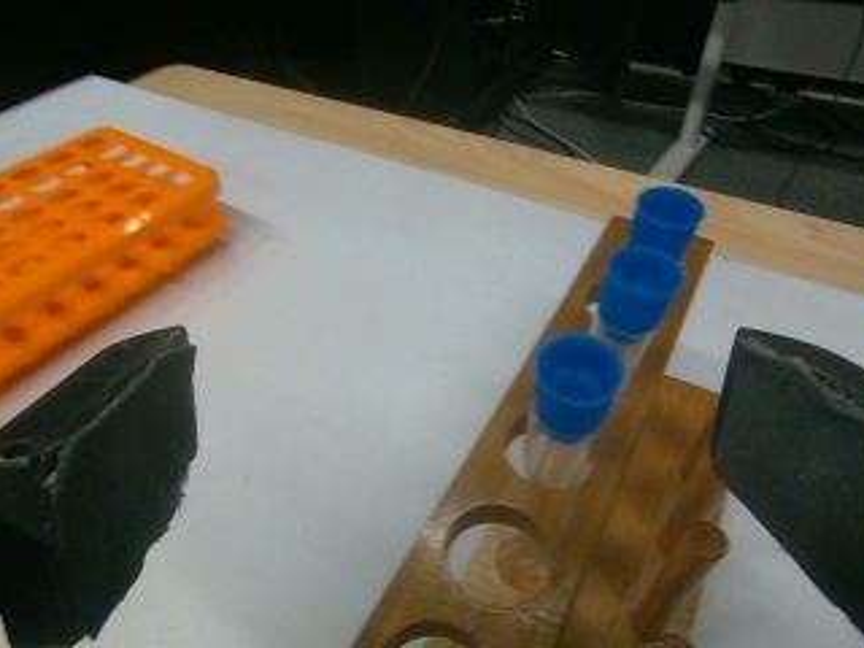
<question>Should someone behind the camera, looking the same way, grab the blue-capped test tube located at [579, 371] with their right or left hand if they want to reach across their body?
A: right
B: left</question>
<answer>B</answer>
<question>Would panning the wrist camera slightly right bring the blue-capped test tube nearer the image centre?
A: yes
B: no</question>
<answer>A</answer>
